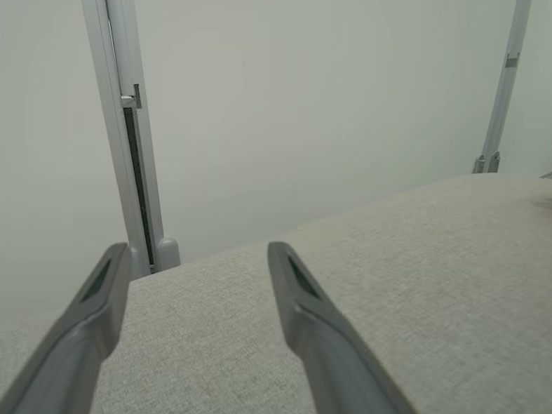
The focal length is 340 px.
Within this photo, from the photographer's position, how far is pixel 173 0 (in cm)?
49.5

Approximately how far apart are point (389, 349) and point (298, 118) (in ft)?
1.811

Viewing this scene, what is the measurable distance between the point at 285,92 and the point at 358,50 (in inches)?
7.27

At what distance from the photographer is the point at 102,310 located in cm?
7.4

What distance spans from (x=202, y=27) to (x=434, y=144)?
2.281 feet

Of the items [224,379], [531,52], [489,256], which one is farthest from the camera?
[531,52]

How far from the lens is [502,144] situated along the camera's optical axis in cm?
115.0

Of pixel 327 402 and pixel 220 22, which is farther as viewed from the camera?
pixel 220 22

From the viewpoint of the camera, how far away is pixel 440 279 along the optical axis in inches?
11.00

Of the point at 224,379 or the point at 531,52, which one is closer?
the point at 224,379

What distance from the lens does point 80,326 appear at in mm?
69

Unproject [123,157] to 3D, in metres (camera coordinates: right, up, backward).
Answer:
(-0.240, 0.081, -0.521)

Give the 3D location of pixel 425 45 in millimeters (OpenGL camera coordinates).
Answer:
(324, 353, -836)

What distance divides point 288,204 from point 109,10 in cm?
47.9

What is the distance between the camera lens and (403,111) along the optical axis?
34.19 inches

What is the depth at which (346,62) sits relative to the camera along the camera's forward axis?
721mm

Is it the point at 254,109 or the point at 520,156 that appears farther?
the point at 520,156

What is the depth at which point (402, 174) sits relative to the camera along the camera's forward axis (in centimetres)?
94.7

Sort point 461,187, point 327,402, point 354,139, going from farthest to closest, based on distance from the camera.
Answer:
1. point 354,139
2. point 461,187
3. point 327,402

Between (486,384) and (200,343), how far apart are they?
6.02 inches

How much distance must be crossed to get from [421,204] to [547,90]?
105.7 centimetres

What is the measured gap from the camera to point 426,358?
20.1cm

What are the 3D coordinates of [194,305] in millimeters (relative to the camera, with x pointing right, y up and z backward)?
(-58, -73, -243)
